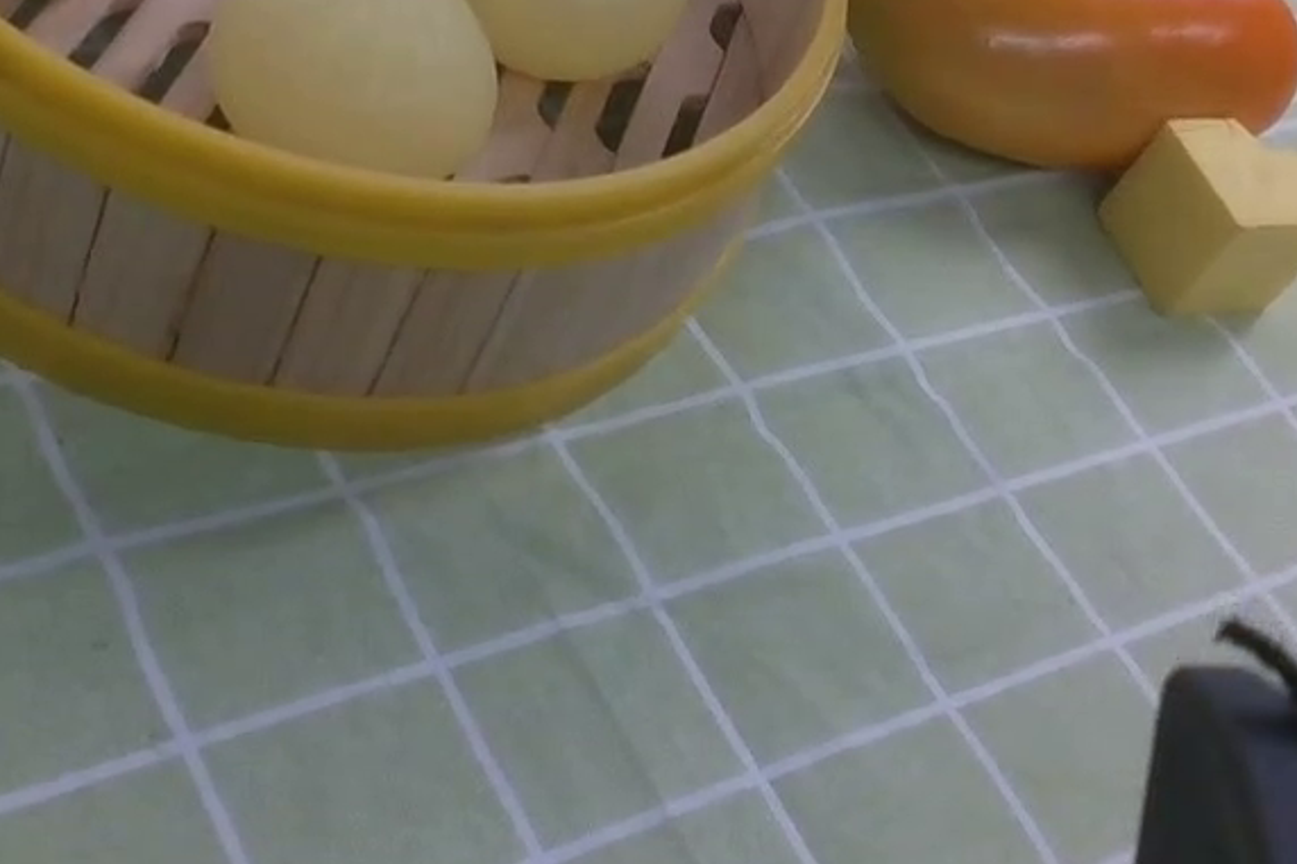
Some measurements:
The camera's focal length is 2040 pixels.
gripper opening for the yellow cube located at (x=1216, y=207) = 5.0 cm.
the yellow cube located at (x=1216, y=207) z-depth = 48.6 cm.
